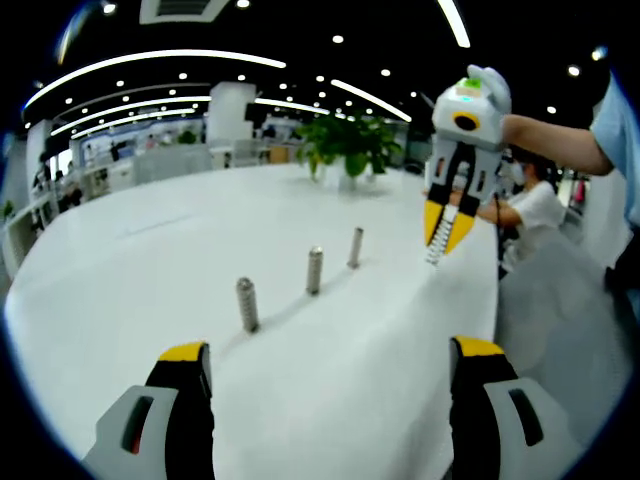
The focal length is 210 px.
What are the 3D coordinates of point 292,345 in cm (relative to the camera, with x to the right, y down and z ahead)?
(-3.0, 9.0, 17.5)

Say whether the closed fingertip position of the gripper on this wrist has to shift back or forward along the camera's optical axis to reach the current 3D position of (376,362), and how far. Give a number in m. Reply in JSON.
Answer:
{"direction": "forward", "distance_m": 0.050}

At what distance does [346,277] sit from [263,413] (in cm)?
19.6

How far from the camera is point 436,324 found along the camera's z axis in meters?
0.209

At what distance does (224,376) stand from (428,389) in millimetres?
172

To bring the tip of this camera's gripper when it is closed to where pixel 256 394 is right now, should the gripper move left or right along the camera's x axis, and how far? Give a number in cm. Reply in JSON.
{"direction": "left", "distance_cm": 5.6}

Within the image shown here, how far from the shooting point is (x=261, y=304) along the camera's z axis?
0.216m

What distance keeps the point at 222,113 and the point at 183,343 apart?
522.8 centimetres

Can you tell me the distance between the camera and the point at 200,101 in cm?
386.5

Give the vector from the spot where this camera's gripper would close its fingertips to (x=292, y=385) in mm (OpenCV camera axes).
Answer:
(-30, 51, 23)

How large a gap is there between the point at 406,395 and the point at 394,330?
7.6cm

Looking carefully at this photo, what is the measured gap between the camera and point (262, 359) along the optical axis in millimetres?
157

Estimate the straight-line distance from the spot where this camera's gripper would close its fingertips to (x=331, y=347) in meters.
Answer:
0.071

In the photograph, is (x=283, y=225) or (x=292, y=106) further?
(x=292, y=106)

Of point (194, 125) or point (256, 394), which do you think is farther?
point (194, 125)

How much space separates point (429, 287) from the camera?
0.896 ft

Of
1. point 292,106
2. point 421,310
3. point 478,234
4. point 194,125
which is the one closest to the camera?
point 421,310

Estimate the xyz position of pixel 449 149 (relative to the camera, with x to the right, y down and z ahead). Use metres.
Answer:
(0.136, -0.105, 0.189)

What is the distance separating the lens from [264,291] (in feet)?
0.771

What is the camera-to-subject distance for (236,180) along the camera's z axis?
2.406ft

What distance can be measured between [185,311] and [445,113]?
0.328 metres

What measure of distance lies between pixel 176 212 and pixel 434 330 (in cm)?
55.2

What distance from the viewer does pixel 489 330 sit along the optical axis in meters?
0.195

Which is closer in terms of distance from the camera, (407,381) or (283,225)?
(407,381)

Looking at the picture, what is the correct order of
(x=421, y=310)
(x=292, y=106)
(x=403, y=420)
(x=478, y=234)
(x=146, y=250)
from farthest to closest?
(x=292, y=106) > (x=478, y=234) > (x=146, y=250) > (x=421, y=310) > (x=403, y=420)

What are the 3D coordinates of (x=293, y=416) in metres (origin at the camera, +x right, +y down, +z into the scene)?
(-0.024, 0.123, 0.115)

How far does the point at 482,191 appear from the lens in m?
0.170
